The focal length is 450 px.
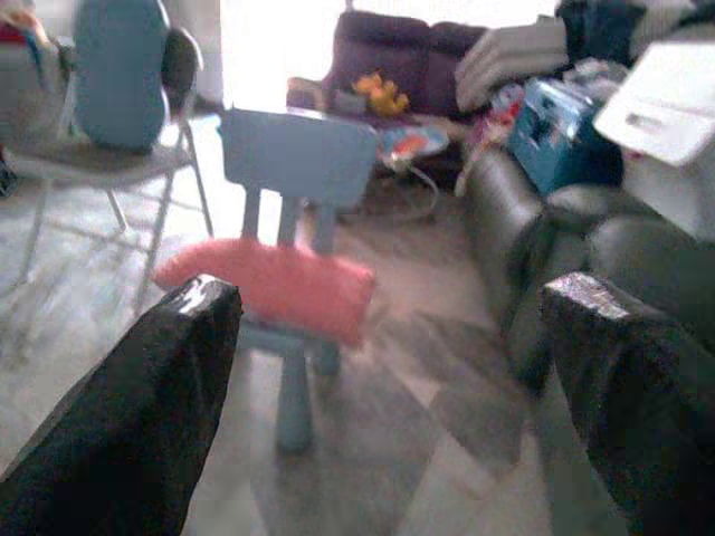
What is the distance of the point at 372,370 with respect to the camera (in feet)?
3.965

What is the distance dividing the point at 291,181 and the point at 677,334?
3.201ft

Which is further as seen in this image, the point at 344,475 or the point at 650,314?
the point at 344,475

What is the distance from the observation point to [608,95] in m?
1.075

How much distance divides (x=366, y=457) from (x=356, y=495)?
88 millimetres

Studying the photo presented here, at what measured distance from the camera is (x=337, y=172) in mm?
979

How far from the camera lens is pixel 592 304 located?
3.30 inches

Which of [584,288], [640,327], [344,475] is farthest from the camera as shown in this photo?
[344,475]

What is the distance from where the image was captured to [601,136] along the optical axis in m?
1.036

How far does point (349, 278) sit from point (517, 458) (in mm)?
558

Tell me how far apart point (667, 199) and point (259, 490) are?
94.2 centimetres

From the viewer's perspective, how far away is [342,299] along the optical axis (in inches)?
35.35

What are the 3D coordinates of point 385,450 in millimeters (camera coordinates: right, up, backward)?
(61, -412, -998)

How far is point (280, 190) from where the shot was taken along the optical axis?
1.015 meters

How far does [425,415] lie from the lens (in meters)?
1.096

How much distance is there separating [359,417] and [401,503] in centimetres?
22.1

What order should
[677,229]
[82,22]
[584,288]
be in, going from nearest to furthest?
[584,288]
[677,229]
[82,22]

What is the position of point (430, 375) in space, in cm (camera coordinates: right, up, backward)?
(19.4, -30.1, -121.7)

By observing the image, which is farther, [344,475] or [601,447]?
[344,475]

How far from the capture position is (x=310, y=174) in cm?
99.2

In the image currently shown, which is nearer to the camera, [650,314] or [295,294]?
[650,314]

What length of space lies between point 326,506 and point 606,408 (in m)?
0.921

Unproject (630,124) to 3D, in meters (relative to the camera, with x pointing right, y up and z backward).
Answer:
(0.511, 0.261, -0.849)
